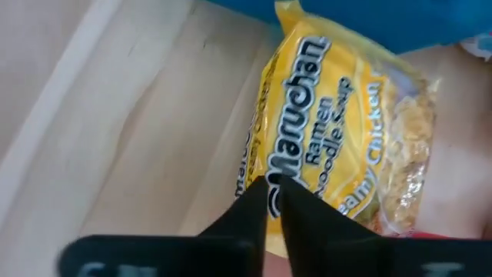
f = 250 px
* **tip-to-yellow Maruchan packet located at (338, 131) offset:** Right 0.033 m, up 0.019 m and forward 0.018 m
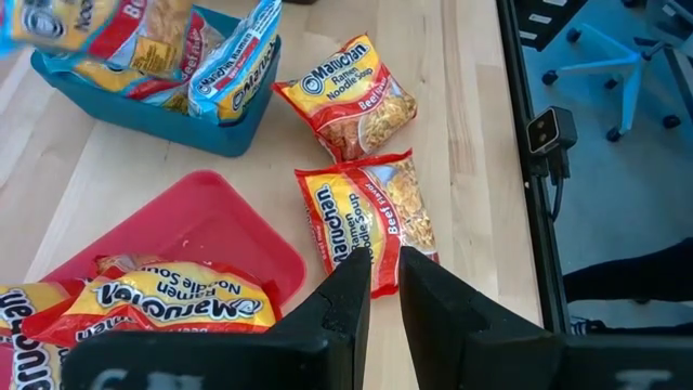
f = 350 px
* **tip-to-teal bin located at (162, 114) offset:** Left 0.175 m, up 0.021 m and forward 0.216 m
